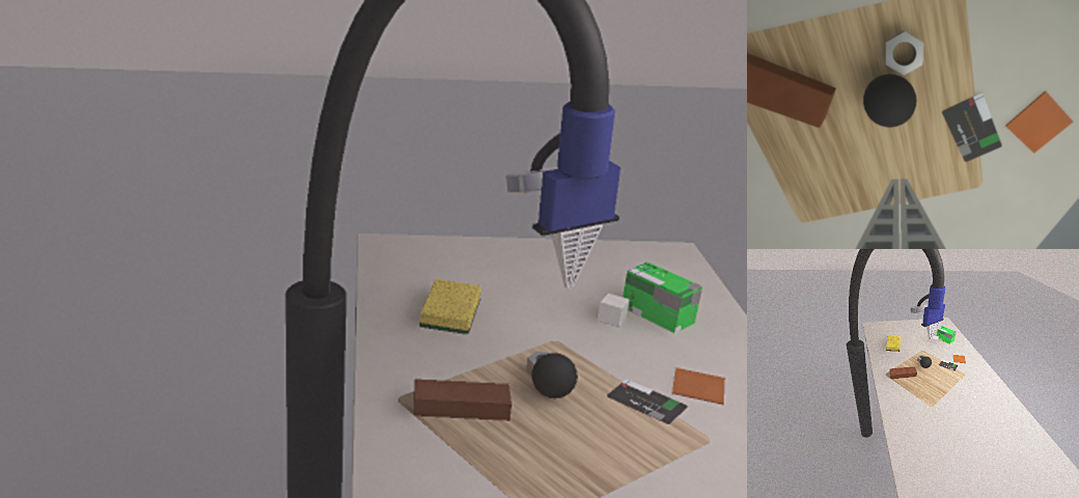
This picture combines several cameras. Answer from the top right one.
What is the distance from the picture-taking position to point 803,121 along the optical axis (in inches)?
9.09

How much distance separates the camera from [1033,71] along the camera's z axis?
0.265m

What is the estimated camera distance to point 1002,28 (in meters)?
0.237

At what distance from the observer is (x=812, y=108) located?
0.741 feet

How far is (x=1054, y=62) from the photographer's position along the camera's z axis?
0.862 ft

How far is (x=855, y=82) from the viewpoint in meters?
0.245

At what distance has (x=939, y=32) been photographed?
0.231 m

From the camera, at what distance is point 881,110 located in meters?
0.204
